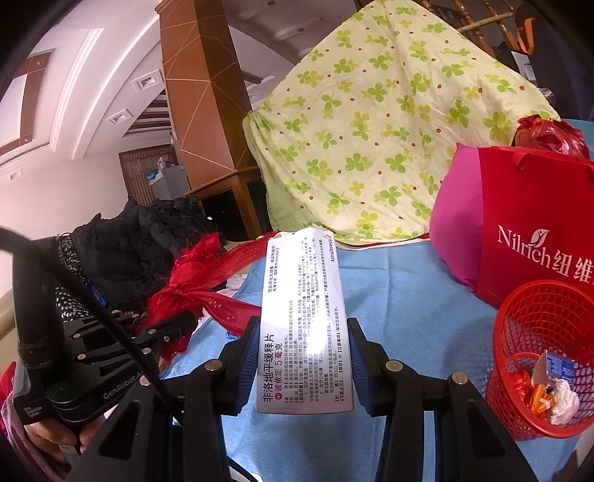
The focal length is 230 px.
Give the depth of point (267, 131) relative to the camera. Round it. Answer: 44 in
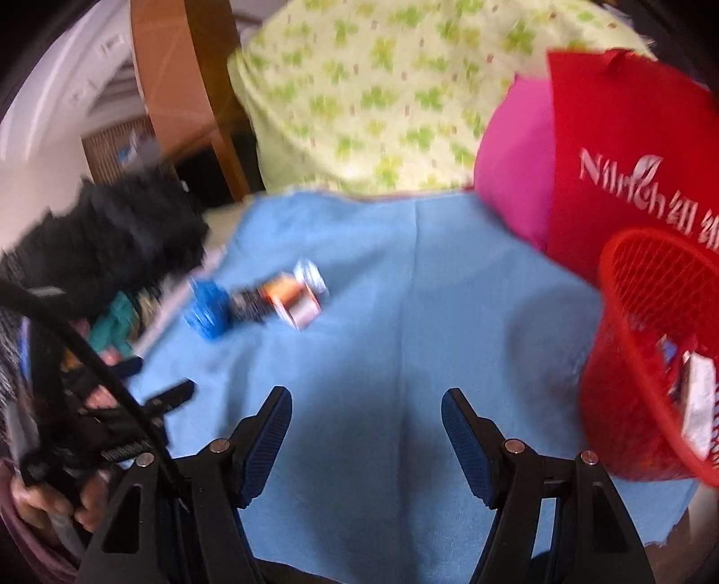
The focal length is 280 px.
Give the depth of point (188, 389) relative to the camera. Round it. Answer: 8 in
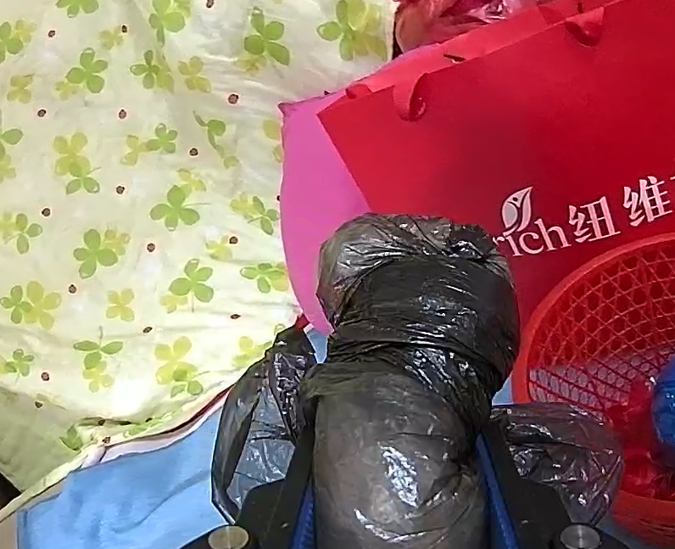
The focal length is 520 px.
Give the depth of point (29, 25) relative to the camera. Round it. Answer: 37 in
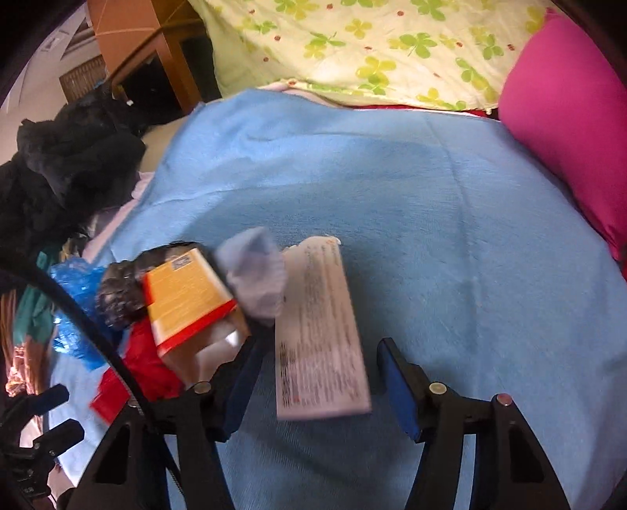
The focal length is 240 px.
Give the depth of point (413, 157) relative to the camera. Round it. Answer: 9 in
